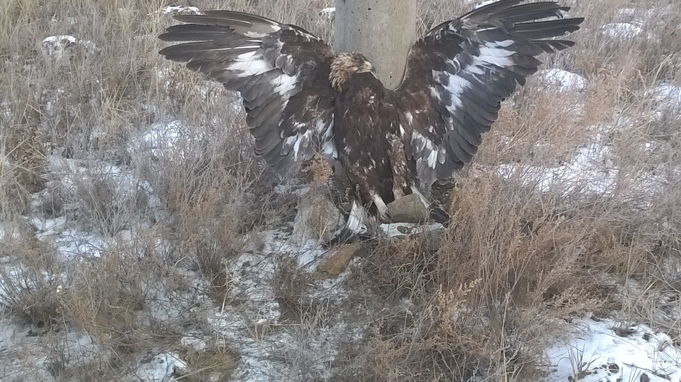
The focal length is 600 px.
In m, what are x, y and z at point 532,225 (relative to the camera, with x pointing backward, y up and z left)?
(-3.16, -0.18, -1.03)

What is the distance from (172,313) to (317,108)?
3.98ft

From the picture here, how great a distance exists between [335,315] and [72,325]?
3.73 ft

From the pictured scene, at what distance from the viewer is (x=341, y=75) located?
9.88 ft

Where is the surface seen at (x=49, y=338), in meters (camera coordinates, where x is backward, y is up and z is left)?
(-2.66, -0.60, 1.19)

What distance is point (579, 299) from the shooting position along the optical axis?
2.55 meters

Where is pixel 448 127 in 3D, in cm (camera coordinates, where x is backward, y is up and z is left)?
(-325, 35, -59)

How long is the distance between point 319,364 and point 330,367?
0.05 meters

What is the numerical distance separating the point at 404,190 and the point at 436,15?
2.73 meters

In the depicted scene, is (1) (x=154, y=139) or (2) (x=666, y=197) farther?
(1) (x=154, y=139)

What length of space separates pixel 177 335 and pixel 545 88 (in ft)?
10.3

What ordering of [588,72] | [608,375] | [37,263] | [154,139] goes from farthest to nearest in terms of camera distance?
1. [588,72]
2. [154,139]
3. [37,263]
4. [608,375]

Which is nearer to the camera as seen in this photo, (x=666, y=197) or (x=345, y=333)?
(x=345, y=333)

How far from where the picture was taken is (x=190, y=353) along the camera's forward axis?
8.63ft

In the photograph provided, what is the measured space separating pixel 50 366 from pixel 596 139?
3.41 m

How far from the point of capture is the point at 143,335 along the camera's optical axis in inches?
105

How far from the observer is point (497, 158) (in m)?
3.69

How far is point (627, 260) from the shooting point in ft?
9.40

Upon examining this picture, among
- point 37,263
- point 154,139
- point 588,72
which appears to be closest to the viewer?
point 37,263

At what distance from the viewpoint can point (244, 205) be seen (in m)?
3.47

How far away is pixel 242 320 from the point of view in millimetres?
2845

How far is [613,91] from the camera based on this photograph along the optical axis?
4293 millimetres

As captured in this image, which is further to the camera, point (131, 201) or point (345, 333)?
point (131, 201)
